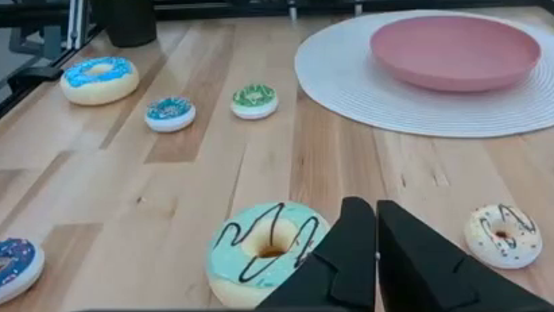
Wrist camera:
How far does the camera sit from the spot at x=305, y=14?

The spot at x=305, y=14 sits about 713 mm away.

Is the spot at x=487, y=207 or the spot at x=370, y=269 the nearer one?

The spot at x=370, y=269 is closer.

Estimate, in the real 3D scene, the distance from the spot at x=384, y=96 to the spot at x=370, y=269.

They're about 414 mm apart.

Of the two, the spot at x=539, y=177 and the spot at x=384, y=96, which one is farther back?

The spot at x=384, y=96, I'd say.

Check whether the distance from the camera to the spot at x=3, y=153 exceeds 790 mm. Write 1 for yes and 0 for no.

0

What's the depth to the spot at x=72, y=97?

Roughly 503 mm.

